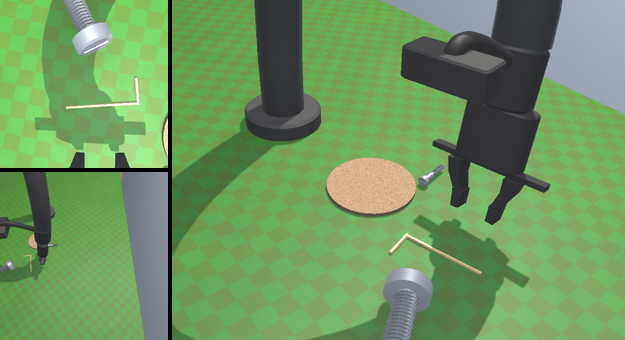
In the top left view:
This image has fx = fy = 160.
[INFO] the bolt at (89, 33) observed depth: 13.7 cm
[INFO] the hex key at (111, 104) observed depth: 16.9 cm
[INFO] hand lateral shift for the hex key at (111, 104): 1.2 cm right
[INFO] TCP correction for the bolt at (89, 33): 0.9 cm left / 11.7 cm up
